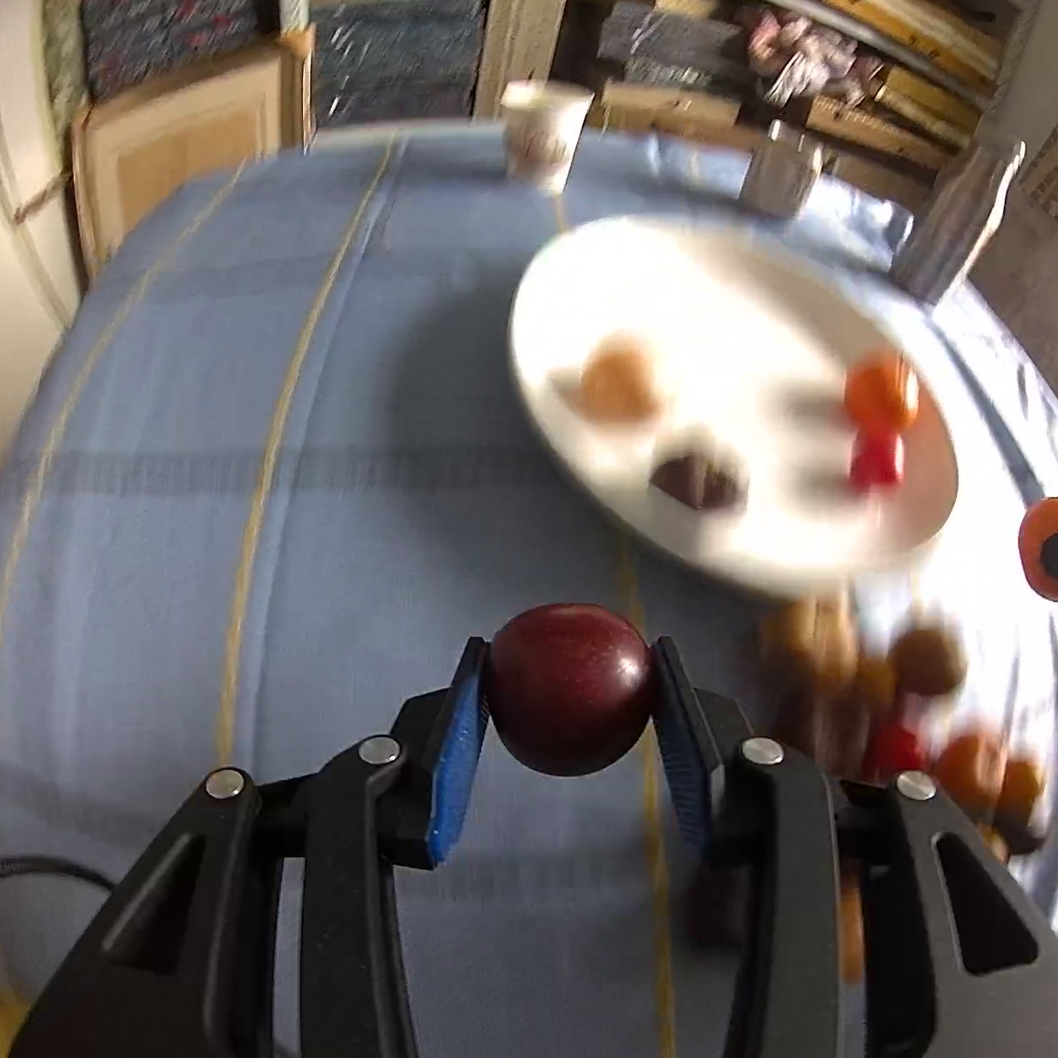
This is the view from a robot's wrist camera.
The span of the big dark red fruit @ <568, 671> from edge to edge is 0.035m.
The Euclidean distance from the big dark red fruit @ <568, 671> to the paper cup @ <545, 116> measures 0.400m.
